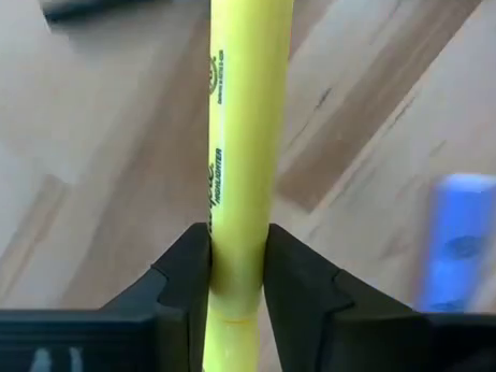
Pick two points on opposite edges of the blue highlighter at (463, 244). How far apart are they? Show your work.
True size: about 2.6 cm
Opposite edges: (429, 239), (488, 248)
Apparent size = sqrt((488 - 429)^2 + (248 - 239)^2) = 60 px
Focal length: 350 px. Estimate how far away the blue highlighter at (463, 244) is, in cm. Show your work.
Distance from the camera = focal length * true size / apparent size = 350 * 2.6 / 60 = 15.2 cm
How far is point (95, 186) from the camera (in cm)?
15.2
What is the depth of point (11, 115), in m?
0.146
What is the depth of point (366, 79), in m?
0.137
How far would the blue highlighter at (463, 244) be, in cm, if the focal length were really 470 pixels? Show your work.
Distance from the camera = focal length * true size / apparent size = 470 * 2.6 / 60 = 20.4 cm
